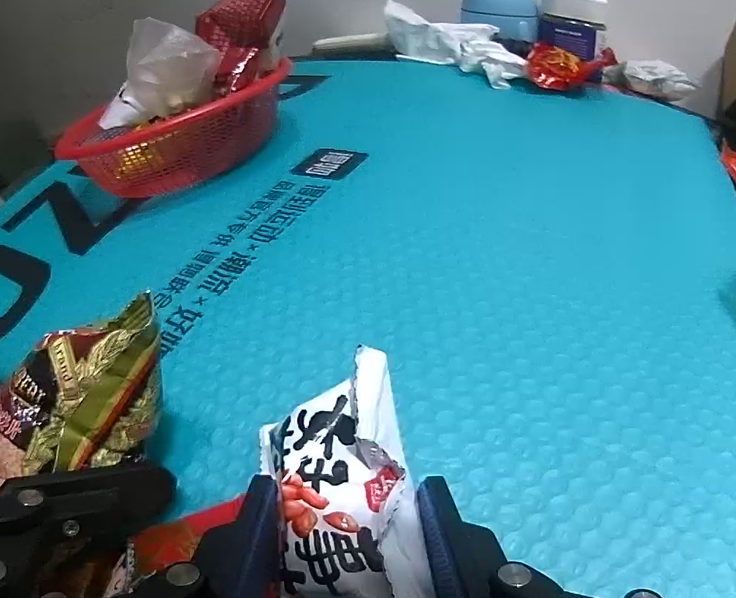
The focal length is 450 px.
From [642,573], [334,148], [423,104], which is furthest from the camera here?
[423,104]

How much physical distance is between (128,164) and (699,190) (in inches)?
13.51

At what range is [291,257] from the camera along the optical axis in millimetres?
207

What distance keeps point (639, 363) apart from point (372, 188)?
16.3cm

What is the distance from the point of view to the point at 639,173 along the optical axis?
0.236 meters

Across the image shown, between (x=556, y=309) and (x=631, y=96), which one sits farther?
(x=631, y=96)

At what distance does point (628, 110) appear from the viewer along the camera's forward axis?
0.316 m

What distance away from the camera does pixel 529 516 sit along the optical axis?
0.109m

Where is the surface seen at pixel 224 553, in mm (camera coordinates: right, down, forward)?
(-28, 49, 74)

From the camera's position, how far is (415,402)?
0.143 meters

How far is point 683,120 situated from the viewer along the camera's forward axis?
1.002 feet

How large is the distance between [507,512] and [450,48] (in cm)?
42.6

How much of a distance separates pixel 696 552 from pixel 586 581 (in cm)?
3.8

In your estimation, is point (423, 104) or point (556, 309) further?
point (423, 104)

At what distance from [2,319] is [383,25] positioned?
521 millimetres

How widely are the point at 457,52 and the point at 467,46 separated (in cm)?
3.0

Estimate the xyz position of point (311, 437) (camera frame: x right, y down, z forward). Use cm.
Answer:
(-1.4, 3.4, 10.6)

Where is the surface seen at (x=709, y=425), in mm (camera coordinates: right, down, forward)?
(118, 37, 117)

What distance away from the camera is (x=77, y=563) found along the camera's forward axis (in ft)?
0.300

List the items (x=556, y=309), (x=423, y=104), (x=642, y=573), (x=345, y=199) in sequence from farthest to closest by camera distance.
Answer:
1. (x=423, y=104)
2. (x=345, y=199)
3. (x=556, y=309)
4. (x=642, y=573)

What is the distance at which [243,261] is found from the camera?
0.210 metres

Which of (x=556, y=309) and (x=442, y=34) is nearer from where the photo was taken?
(x=556, y=309)

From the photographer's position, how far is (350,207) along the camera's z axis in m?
0.232
